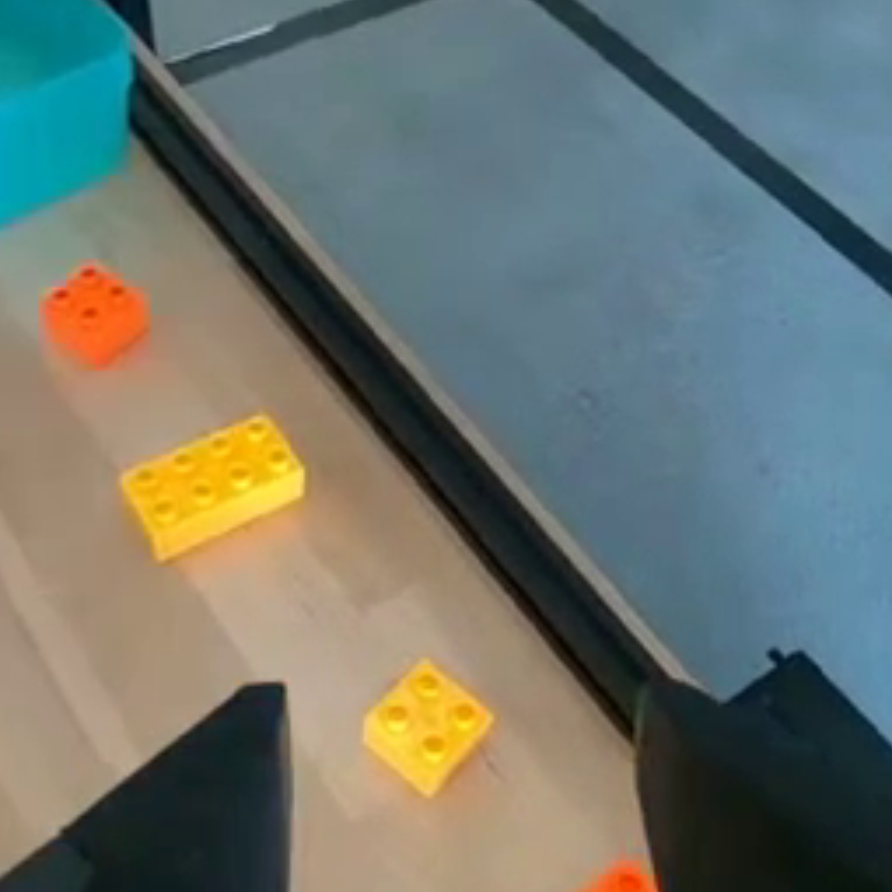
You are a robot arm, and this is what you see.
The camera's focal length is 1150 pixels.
**Question:** In a left-to-right mirrored copy of this picture, which half holds the yellow brick at column 222, row 480: right or left?
**Answer:** Right

**Question:** If an object sitting exactly at the photo's centre swapped places with the yellow brick at column 222, row 480, which way would the yellow brick at column 222, row 480 move, left or right?
**Answer:** Right

